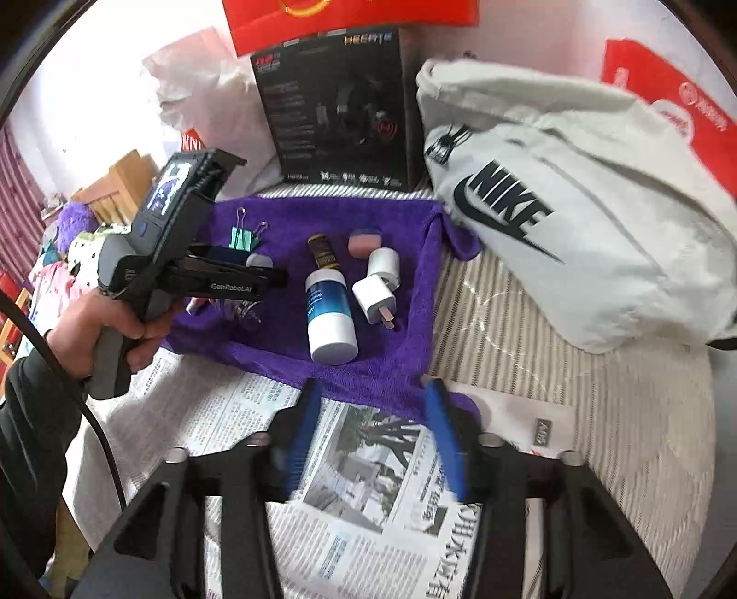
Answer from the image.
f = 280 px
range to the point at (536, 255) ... 20.1 cm
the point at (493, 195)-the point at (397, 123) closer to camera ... the point at (493, 195)
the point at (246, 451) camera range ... 6.5 cm
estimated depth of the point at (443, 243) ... 28.2 cm
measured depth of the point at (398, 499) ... 16.1 cm
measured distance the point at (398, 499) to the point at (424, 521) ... 2.4 cm
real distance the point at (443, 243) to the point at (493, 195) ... 7.6 cm
